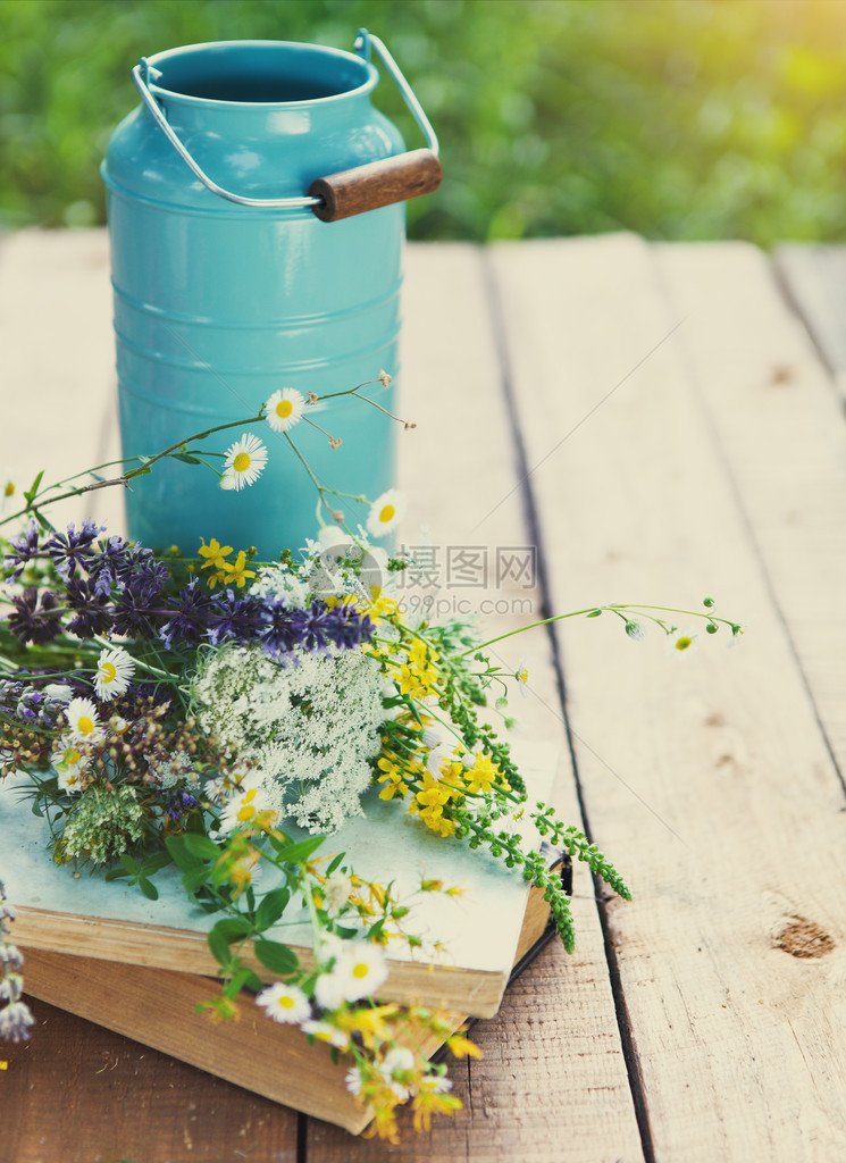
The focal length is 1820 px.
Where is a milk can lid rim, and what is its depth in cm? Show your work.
Location: (265, 105)
Edges: (151, 69), (377, 75)
Span in pixels = √((377 − 151)² + (75 − 69)²) = 226 px
Actual span ≈ 10.1 cm
Distance = focal length × actual span / span in pixels = 1820 × 10.1 / 226 = 81.3 cm
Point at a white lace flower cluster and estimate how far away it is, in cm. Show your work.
Location: (296, 728)
Edges: (210, 657), (363, 788)
Span in pixels = √((363 − 210)² + (788 − 657)²) = 201 px
Actual span ≈ 8.0 cm
Distance = focal length × actual span / span in pixels = 1820 × 8.0 / 201 = 72.4 cm
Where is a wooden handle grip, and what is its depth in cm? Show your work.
Location: (376, 185)
Edges: (312, 207), (440, 165)
Span in pixels = √((440 − 312)² + (207 − 165)²) = 135 px
Actual span ≈ 5.7 cm
Distance = focal length × actual span / span in pixels = 1820 × 5.7 / 135 = 76.8 cm
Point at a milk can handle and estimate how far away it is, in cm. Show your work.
Location: (344, 182)
Edges: (162, 133), (440, 170)
Span in pixels = √((440 − 162)² + (170 − 133)²) = 280 px
Actual span ≈ 11.9 cm
Distance = focal length × actual span / span in pixels = 1820 × 11.9 / 280 = 77.3 cm
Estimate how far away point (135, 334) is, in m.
0.82
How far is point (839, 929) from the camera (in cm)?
76.9
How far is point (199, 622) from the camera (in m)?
0.73
